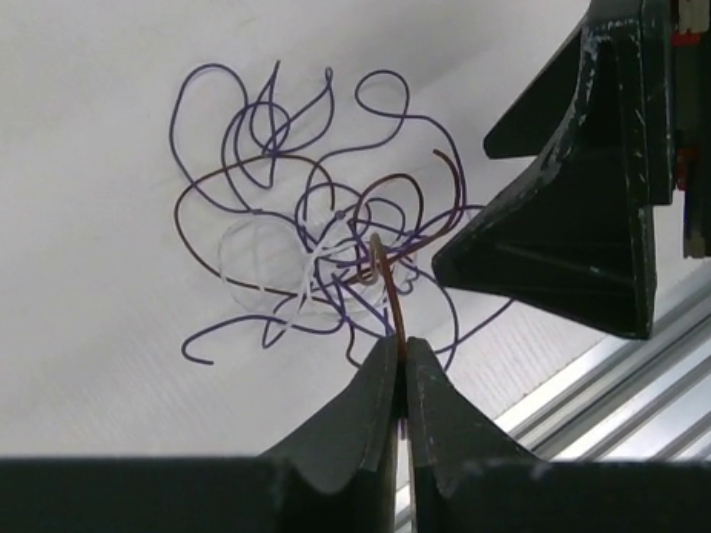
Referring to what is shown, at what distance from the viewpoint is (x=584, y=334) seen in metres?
0.355

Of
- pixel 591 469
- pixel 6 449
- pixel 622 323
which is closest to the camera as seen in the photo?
pixel 591 469

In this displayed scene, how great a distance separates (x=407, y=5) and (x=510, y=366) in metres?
0.219

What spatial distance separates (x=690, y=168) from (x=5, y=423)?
0.342m

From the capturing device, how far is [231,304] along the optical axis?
33.9 cm

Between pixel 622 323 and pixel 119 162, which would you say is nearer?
pixel 622 323

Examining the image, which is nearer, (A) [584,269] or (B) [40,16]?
(A) [584,269]

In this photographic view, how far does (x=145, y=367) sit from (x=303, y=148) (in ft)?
0.485

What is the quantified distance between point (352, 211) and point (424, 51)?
10.3 cm

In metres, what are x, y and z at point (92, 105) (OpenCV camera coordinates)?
(-0.140, -0.086, 0.336)

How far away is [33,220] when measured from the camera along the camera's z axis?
33.2 centimetres

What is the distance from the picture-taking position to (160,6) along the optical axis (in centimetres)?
33.9

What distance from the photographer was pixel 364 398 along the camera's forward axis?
10.1 cm

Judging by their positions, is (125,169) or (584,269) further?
(125,169)

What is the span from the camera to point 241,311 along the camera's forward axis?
339 mm

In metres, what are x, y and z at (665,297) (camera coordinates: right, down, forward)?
(0.195, 0.019, 0.362)

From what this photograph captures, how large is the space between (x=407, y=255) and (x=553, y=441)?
143mm

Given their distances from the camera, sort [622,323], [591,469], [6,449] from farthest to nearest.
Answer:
[6,449]
[622,323]
[591,469]

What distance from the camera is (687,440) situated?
0.357 meters

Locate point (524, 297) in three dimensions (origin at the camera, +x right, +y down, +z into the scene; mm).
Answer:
(59, 11, 205)

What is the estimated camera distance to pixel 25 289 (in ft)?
1.085

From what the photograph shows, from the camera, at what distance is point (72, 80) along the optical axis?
1.100ft

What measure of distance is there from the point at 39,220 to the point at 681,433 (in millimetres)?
393
